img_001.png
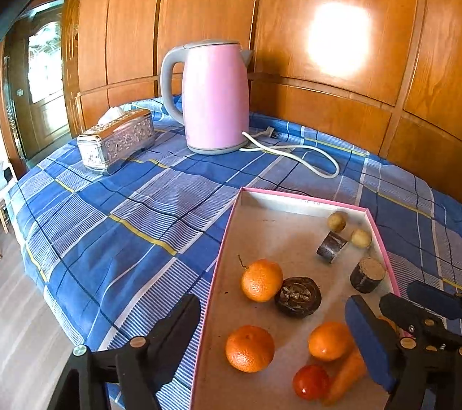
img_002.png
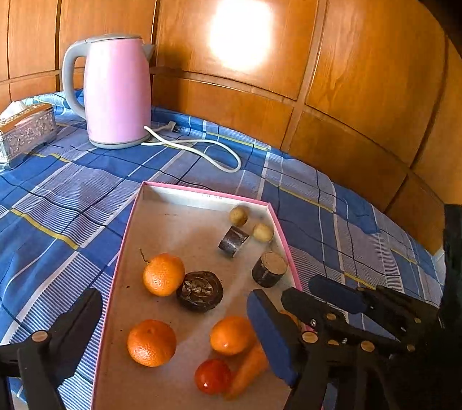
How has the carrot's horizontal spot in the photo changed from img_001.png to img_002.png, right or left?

left

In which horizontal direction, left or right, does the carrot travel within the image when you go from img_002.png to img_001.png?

right

